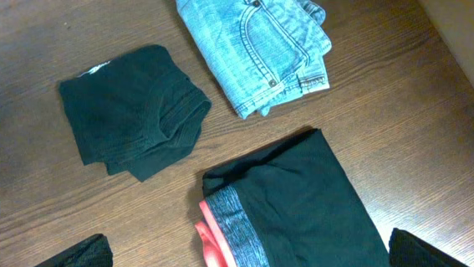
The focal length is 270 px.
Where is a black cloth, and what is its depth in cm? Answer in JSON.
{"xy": [136, 107], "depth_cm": 33.7}
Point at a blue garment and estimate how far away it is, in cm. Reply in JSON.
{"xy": [262, 41], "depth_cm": 35.1}
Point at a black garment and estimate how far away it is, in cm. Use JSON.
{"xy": [302, 204], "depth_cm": 33.7}
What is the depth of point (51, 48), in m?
0.383
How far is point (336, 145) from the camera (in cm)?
37.2
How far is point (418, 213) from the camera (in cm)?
36.0
